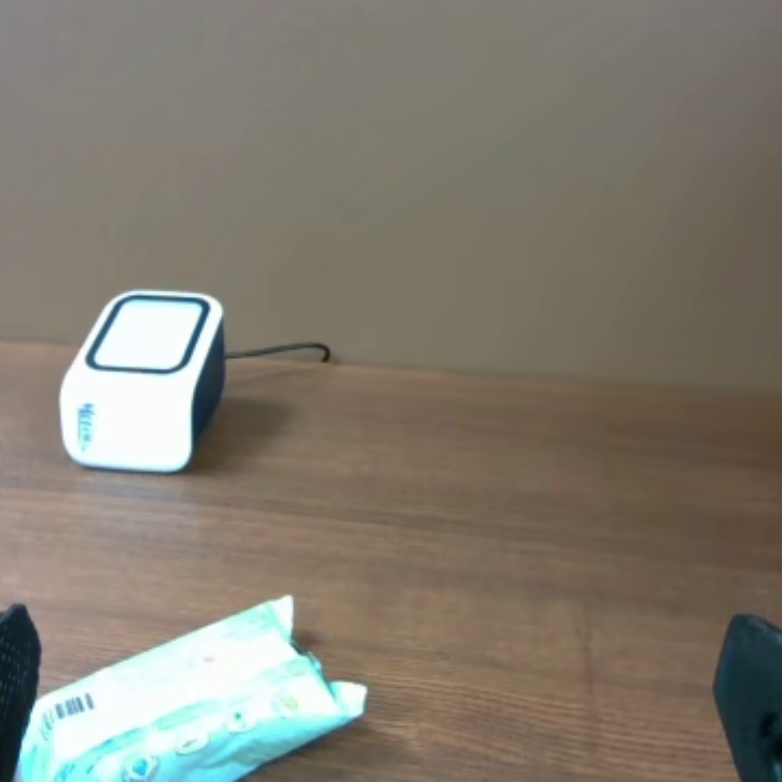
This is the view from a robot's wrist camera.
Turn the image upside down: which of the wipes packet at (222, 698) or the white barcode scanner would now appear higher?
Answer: the wipes packet
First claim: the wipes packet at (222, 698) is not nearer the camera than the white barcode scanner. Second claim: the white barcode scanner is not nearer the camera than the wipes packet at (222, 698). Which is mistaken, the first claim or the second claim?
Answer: the first claim
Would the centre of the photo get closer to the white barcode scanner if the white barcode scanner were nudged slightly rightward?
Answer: yes
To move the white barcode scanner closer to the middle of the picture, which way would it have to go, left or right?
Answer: right
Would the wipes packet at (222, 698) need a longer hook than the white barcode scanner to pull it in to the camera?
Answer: no
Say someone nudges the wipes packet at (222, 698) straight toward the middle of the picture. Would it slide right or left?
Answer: right
